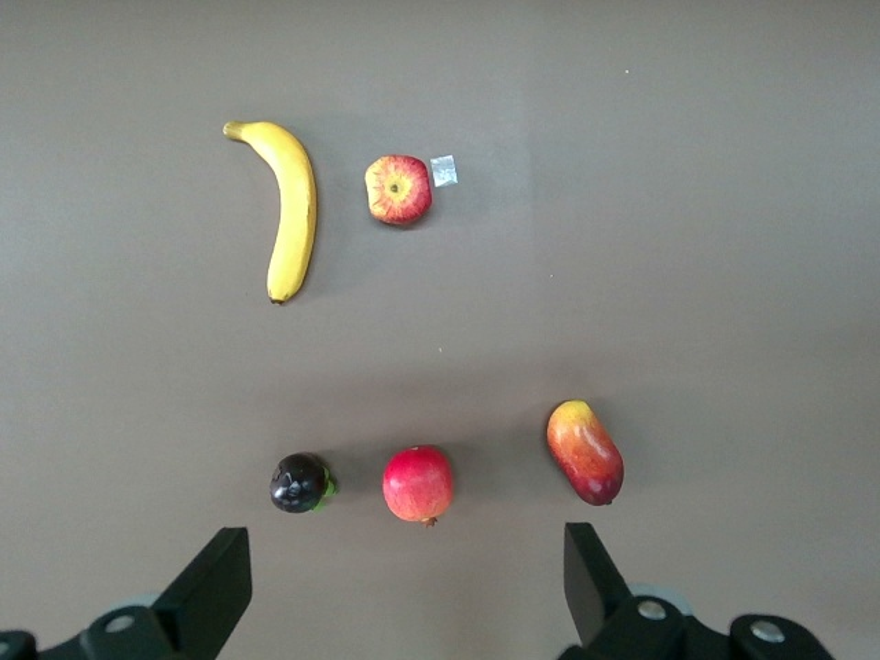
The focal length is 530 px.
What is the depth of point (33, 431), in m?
0.605
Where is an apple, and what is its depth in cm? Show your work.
Position in the image: (399, 184)
Opposite edges: (393, 154), (404, 225)
Size in pixels = √((404 − 393)² + (225 − 154)²) = 72 px
Actual size ≈ 6.7 cm
Distance = focal length × actual size / size in pixels = 530 × 6.7 / 72 = 49.3 cm
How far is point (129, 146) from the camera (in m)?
0.559
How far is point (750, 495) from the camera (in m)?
0.621
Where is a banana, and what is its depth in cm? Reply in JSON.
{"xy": [270, 140], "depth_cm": 53.7}
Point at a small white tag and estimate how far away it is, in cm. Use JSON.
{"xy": [442, 165], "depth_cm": 56.5}
